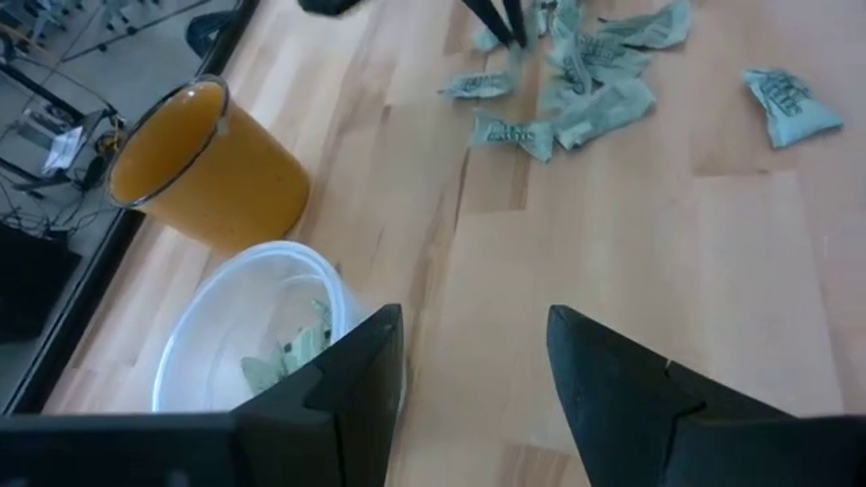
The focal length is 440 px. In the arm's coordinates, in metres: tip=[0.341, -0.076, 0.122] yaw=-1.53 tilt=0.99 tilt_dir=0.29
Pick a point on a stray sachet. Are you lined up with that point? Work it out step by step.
Stray sachet: at (801, 117)
Spot straight below the gripper: (548, 423)
Offset right in the image ≈ 0.141 m
Offset up in the image ≈ 0.123 m
Image right, in the arm's axes = (cos(yaw), sin(yaw)) = (cos(-1.53), sin(-1.53)) = (0.041, -0.999)
Image up, in the arm's axes = (-sin(yaw), cos(yaw)) = (0.999, 0.041)
Move = offset right · image right + offset up · image up = 0.141 · (0.041, -0.999) + 0.123 · (0.999, 0.041) = (0.129, -0.136) m
Goal = tip + move = (0.341, -0.076) + (0.129, -0.136) = (0.470, -0.212) m
Length of the move = √(0.129² + (-0.136)²) = 0.187 m
Lined up (within 0.02 m)? 0.187 ≥ 0.02, so no
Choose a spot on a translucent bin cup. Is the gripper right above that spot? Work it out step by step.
Translucent bin cup: at (251, 310)
Spot straight below the gripper: (548, 423)
Offset right in the image ≈ -0.141 m
Offset up in the image ≈ 0.056 m
Image right, in the arm's axes = (cos(yaw), sin(yaw)) = (cos(-1.53), sin(-1.53)) = (0.041, -0.999)
Image up, in the arm's axes = (-sin(yaw), cos(yaw)) = (0.999, 0.041)
Move = offset right · image right + offset up · image up = -0.141 · (0.041, -0.999) + 0.056 · (0.999, 0.041) = (0.050, 0.143) m
Goal = tip + move = (0.341, -0.076) + (0.050, 0.143) = (0.391, 0.067) m
Length of the move = √(0.050² + 0.143²) = 0.151 m
Lined up (within 0.02 m)? 0.151 ≥ 0.02, so no
